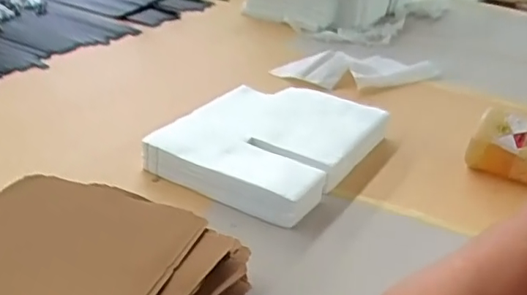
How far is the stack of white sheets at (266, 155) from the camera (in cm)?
58.8
